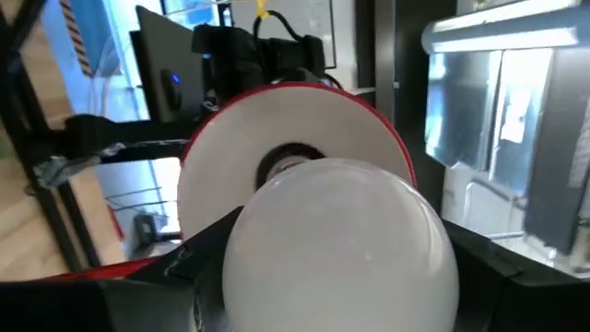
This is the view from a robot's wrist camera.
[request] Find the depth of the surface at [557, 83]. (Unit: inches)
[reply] 63.4 in
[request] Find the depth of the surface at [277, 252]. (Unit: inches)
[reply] 2.6 in
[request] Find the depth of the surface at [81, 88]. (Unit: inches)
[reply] 74.5 in
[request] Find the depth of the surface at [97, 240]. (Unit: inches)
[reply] 29.4 in
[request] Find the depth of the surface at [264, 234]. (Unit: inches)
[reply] 2.7 in
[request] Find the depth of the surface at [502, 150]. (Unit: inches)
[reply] 82.0 in
